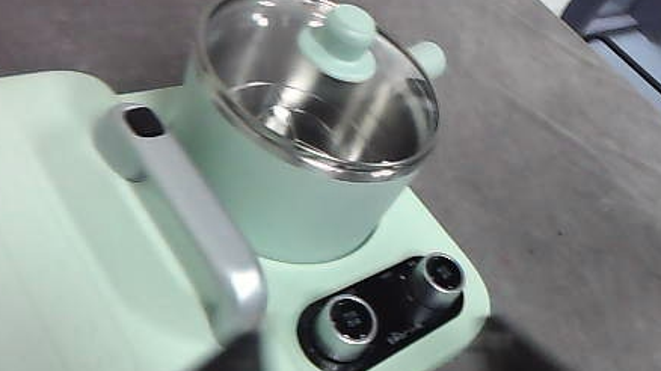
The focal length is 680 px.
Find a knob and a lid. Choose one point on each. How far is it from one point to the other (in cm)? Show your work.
Knob: at (344, 326), depth ≈ 38.2 cm
Lid: at (301, 70), depth ≈ 41.9 cm
Difference in the image plane ≈ 15.2 cm
Depth difference = 41.9 - 38.2 = 3.7 cm
Total distance = sqrt(difference in the image plane^2 + depth difference^2) = sqrt(15.2^2 + 3.7^2) = 15.6 cm
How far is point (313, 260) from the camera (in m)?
0.423
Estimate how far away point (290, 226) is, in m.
0.394
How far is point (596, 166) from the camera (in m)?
0.769
